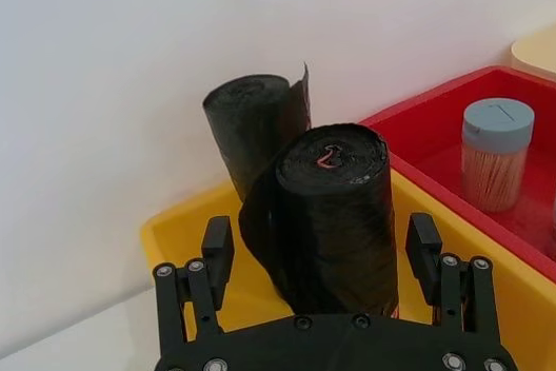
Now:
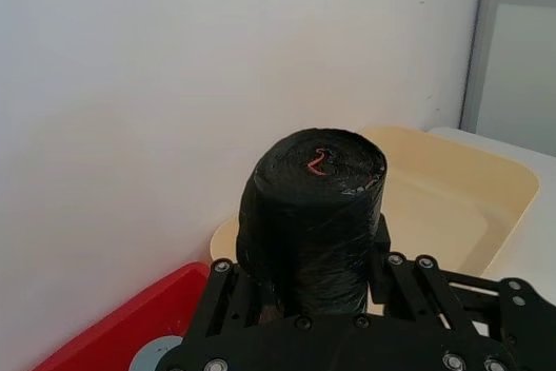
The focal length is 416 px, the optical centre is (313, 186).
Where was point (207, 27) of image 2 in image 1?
out of view
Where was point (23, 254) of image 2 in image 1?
[374, 12]
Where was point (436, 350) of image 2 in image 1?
on the gripper
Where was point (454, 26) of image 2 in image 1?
out of view
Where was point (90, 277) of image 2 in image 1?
[408, 57]
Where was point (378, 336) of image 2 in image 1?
on the gripper
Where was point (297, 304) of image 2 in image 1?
moved
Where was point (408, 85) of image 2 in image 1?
out of view
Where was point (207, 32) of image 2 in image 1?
out of view
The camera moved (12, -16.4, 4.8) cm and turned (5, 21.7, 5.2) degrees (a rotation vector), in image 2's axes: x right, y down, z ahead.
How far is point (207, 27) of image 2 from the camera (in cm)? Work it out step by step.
In image 1: out of view, so can't triangulate
Depth ~ 36.0 cm
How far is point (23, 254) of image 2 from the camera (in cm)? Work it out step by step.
In image 1: (374, 12)
Lens distortion: small
With the camera's turn undone = (374, 12) rotated by (-5, -21.7, -5.2) degrees = (200, 53)
Parallax in y = 53 - 254 = -201 px
Pixels from centre = 53 - 186 = -133 px
Depth = (focal length * move down - pixels from centre * move ahead) / parallax = (416 * (-16.4) - (-133) * 4.8) / (-201) = (-6822.4 - (-638.4)) / (-201) = -6184 / (-201) = 30.8 cm
